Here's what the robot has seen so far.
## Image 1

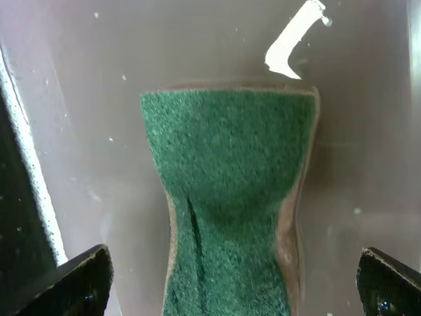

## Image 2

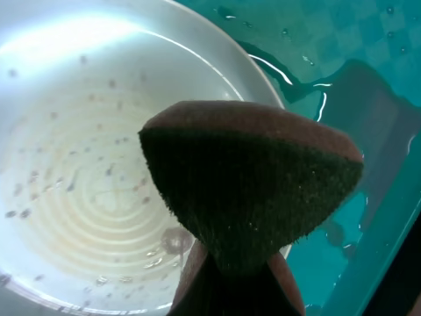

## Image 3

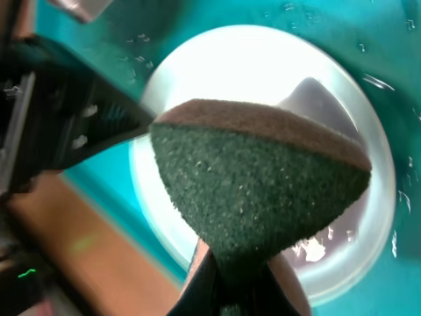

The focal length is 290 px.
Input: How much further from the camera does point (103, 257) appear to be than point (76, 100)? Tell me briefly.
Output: Around 7.2 inches deeper.
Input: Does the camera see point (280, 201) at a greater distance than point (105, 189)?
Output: no
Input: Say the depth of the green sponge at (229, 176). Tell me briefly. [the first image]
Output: Estimated at 3.4 inches.
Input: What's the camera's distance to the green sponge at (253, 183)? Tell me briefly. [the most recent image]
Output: Roughly 2.6 inches.
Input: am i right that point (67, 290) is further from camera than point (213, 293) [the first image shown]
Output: no
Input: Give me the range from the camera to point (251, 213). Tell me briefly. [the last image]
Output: Estimated at 2.7 inches.
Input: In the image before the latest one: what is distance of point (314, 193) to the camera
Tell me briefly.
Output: 2.6 inches.
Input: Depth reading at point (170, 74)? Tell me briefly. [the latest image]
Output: Somewhere near 8.3 inches.
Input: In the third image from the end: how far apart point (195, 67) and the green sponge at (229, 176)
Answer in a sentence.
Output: I get 1.8 inches.
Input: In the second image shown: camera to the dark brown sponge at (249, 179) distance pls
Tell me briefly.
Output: Somewhere near 2.5 inches.
